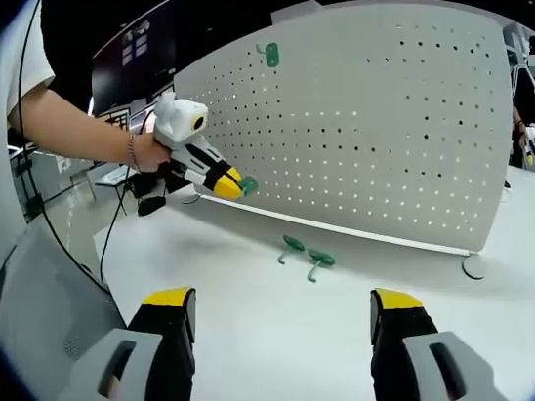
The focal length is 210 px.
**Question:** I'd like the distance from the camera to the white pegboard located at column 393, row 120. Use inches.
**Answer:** Around 9.3 inches.

